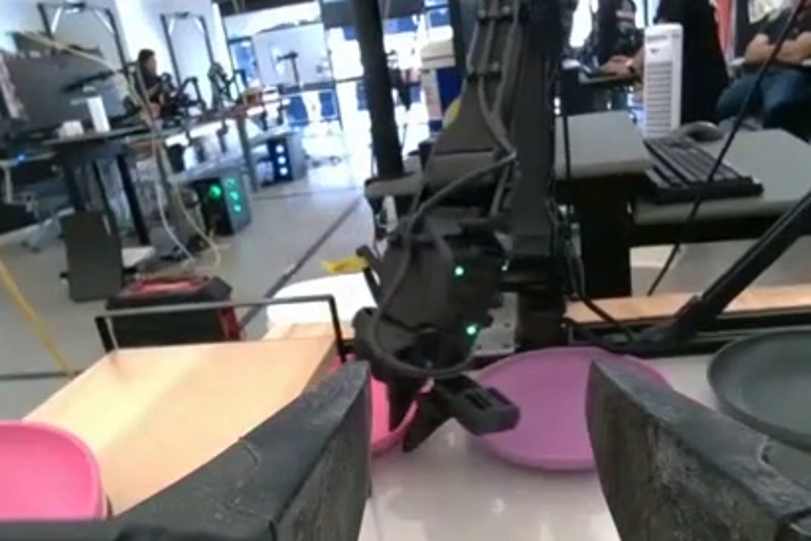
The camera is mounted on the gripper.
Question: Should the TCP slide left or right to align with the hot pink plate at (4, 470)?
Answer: left

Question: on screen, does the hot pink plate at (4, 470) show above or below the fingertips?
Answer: below

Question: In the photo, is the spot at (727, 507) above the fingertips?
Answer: no

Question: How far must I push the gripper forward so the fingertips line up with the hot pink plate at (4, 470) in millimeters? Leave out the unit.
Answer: 156

